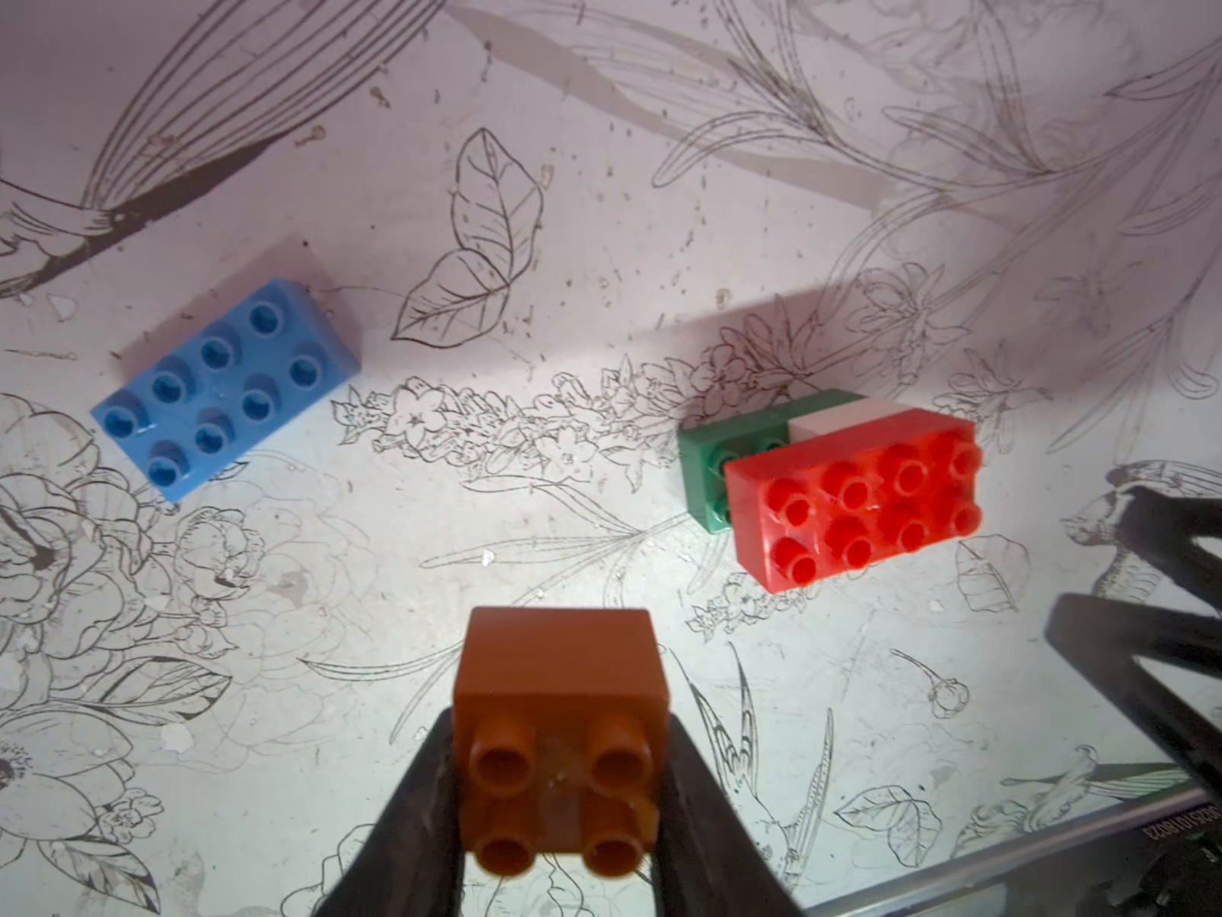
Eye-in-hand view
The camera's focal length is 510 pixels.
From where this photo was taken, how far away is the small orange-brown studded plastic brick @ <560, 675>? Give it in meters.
roughly 0.076 m
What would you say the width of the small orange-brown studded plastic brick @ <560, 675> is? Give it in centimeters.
roughly 3.1 cm
